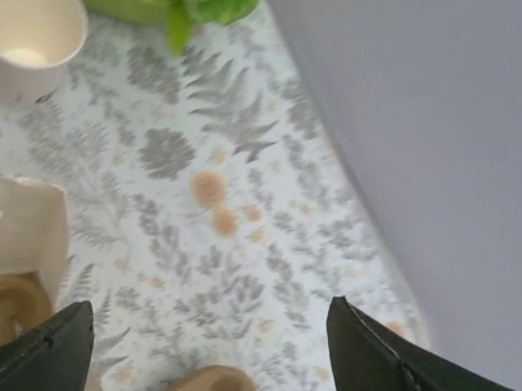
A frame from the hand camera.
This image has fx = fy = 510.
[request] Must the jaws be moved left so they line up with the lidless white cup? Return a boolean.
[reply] true
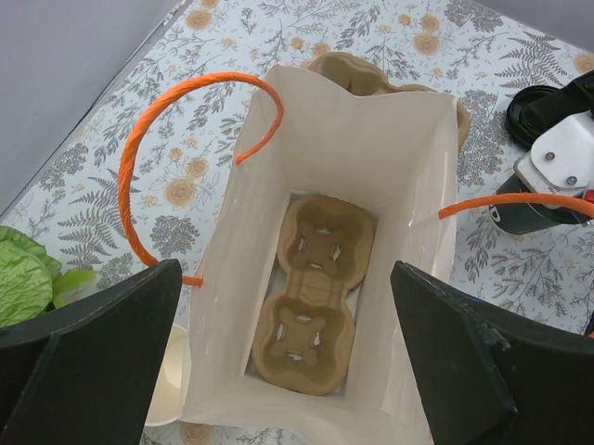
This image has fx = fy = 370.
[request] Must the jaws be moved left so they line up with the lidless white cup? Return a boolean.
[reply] true
